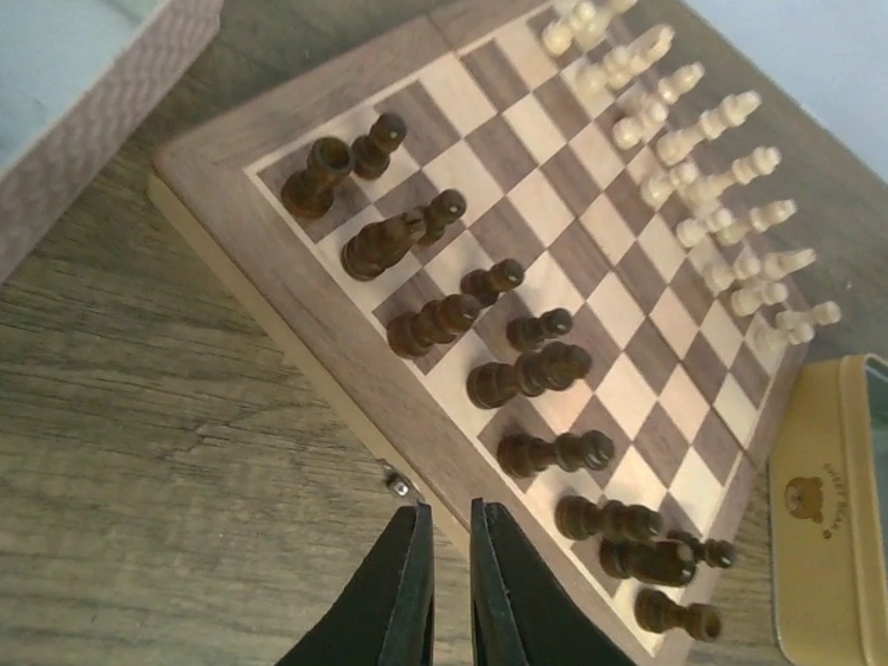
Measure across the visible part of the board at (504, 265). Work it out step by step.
Physical size ≈ 28.5 cm
Endpoints: (329, 64), (734, 529)
Size in the image = √((734 - 329)² + (529 - 64)²) = 617 px
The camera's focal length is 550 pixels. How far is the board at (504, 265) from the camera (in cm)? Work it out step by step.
Distance = focal length · physical size / size in the image = 550 · 28.5 / 617 = 25.4 cm
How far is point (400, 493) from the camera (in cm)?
20.7
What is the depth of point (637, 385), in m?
0.258
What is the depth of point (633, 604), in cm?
22.8
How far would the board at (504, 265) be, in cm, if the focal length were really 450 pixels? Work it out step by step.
Distance = focal length · physical size / size in the image = 450 · 28.5 / 617 = 20.8 cm
